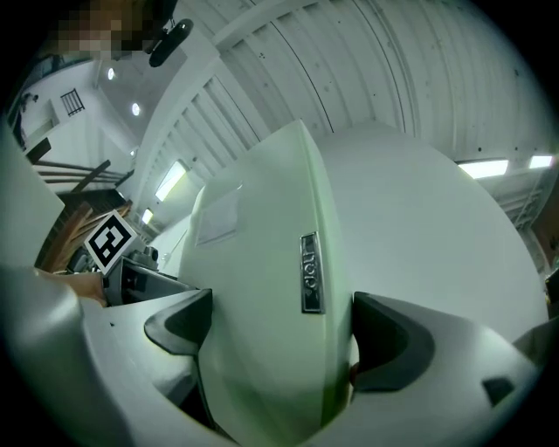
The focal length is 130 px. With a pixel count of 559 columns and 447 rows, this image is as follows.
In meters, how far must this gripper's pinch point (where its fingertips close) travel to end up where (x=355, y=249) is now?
0.278

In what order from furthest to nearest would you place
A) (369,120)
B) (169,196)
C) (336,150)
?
(169,196) > (369,120) > (336,150)

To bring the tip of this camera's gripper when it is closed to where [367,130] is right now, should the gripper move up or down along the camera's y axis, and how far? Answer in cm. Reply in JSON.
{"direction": "up", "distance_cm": 79.2}

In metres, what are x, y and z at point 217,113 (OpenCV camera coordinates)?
(-0.700, -1.241, 1.157)

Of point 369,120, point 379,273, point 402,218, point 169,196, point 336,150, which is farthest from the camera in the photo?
point 169,196

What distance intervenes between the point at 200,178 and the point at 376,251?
2265mm

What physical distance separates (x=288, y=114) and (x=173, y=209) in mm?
3006

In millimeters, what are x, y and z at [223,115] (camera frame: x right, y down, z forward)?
(-631, -1203, 1162)

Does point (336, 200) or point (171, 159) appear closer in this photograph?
point (336, 200)

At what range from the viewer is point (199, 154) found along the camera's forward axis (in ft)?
5.146

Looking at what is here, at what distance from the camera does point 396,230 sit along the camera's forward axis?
269 mm

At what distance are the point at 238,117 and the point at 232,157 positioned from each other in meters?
0.492

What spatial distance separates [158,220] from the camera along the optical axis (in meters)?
3.069

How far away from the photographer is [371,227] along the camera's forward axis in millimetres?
316

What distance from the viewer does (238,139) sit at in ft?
4.355

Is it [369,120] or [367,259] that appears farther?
[369,120]

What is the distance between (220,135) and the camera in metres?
1.333

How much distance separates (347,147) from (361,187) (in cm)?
49.5

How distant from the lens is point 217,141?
139.2 centimetres

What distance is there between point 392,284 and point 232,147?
1.779 meters

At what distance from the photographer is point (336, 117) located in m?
1.035

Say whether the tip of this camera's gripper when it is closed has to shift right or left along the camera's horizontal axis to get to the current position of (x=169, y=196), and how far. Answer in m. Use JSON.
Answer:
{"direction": "left", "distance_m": 2.280}

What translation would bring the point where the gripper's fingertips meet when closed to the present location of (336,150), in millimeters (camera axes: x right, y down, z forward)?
(385, -537, 665)

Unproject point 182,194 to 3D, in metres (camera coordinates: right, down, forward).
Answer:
(-1.811, -0.547, 2.118)

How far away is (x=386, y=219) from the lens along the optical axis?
1.000 feet

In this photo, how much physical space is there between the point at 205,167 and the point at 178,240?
109.9 centimetres

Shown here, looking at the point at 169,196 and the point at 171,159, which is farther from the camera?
the point at 169,196
